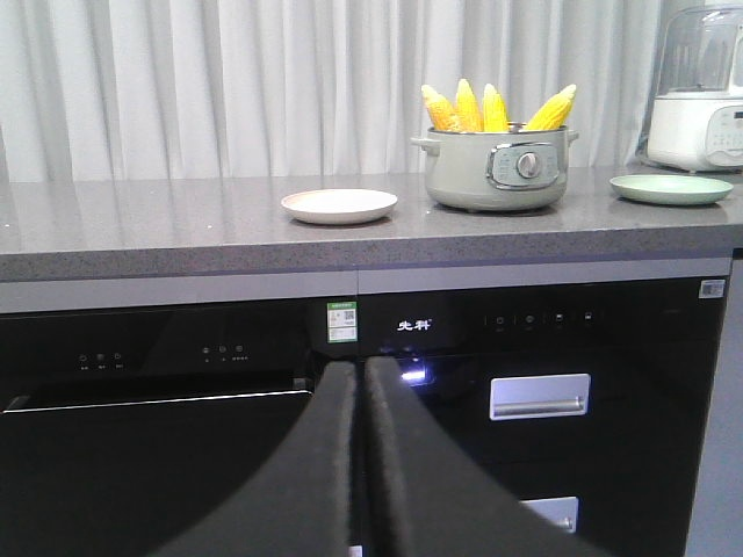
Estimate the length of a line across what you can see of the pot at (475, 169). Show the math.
Actual size ≈ 22.9 cm
Edge pixels: (425, 173), (566, 163)
Size in pixels = √((566 - 425)² + (173 - 163)²) = 141 px
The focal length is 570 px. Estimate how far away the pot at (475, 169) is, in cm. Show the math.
Distance = focal length × actual size / size in pixels = 570 × 22.9 / 141 = 92.6 cm
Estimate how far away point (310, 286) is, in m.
0.837
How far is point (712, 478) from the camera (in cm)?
100.0
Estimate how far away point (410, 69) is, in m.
1.370
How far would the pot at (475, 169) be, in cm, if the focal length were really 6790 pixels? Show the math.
Distance = focal length × actual size / size in pixels = 6790 × 22.9 / 141 = 1102.8 cm
